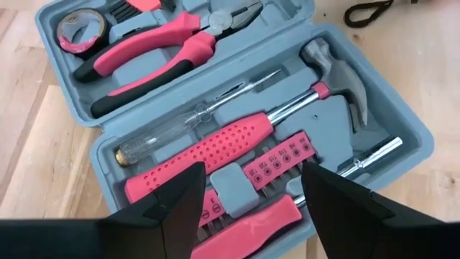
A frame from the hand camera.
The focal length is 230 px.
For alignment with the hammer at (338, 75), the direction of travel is right.
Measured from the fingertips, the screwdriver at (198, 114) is 7.3 cm away.
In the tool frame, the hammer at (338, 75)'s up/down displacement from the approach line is 3.4 cm up.
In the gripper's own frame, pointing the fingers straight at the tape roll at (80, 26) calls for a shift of 13.8 cm to the left and 6.9 cm up.
